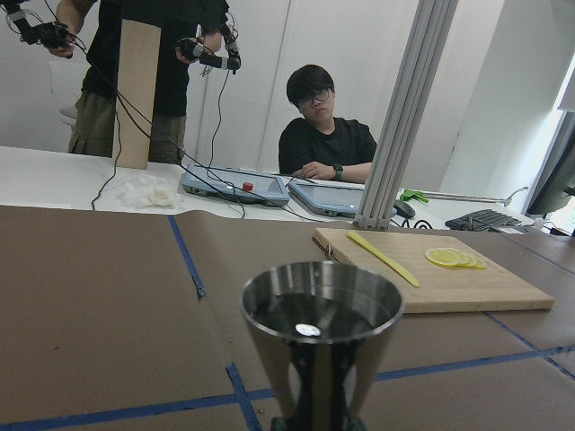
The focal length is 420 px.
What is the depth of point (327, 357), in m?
0.140
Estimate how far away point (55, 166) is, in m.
1.080
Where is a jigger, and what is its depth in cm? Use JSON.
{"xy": [322, 318], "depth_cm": 17.5}
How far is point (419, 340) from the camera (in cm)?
49.7
